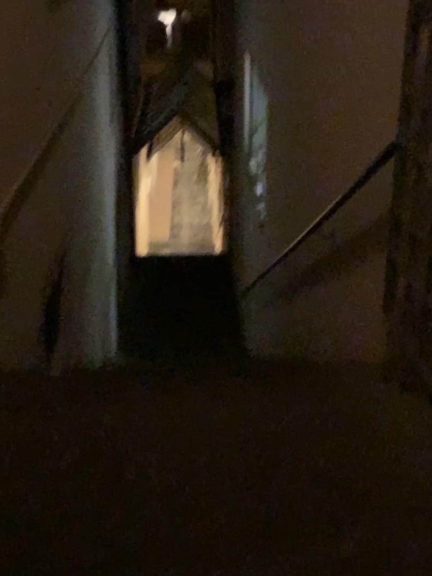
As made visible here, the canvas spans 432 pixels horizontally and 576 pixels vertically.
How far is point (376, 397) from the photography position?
2.51 meters

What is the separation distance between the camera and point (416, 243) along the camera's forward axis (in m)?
2.49

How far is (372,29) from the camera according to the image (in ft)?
12.0

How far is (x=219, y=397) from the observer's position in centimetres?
251

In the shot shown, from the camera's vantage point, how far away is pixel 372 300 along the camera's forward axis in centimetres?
394

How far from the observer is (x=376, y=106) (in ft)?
12.1

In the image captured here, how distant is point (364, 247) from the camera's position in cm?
390

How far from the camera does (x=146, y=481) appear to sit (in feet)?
7.12

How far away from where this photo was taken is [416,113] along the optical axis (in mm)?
2448
